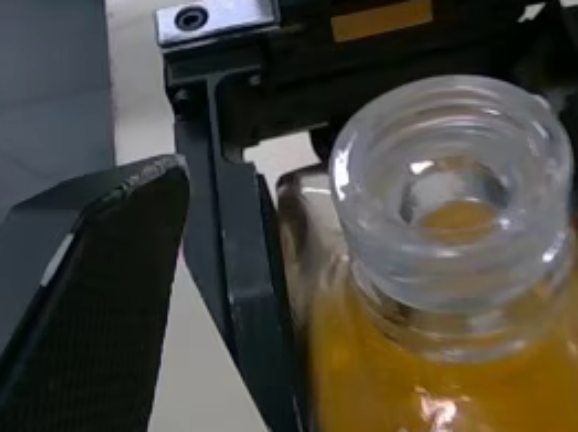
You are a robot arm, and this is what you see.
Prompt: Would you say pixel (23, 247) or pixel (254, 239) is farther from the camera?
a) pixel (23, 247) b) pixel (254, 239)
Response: b

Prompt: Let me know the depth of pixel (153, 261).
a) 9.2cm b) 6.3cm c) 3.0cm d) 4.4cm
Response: a

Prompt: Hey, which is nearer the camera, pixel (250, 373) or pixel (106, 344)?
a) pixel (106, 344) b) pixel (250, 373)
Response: a

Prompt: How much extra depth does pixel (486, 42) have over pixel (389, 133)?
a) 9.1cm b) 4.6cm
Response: b

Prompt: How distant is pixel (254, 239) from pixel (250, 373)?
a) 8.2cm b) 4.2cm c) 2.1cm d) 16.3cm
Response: c

